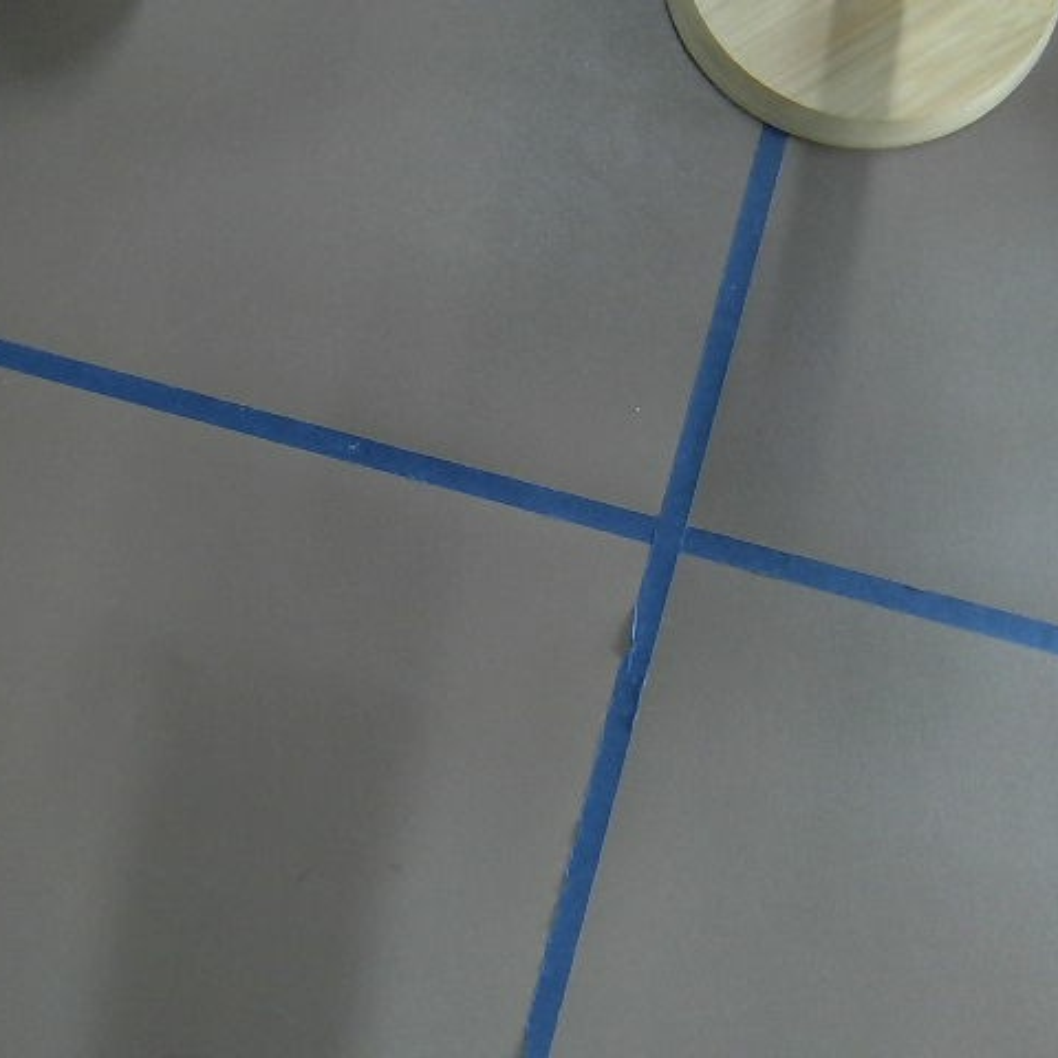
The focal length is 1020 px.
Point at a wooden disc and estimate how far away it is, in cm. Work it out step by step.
Pixel: (871, 56)
Endpoints: (706, 74), (1026, 74)
Size in the image = 1026 - 706 = 320 px
Actual size ~ 11.7 cm
Distance = focal length * actual size / size in the image = 1020 * 11.7 / 320 = 37.3 cm
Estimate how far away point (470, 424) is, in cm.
37.4
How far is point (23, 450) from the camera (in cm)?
37.5
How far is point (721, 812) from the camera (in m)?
0.36
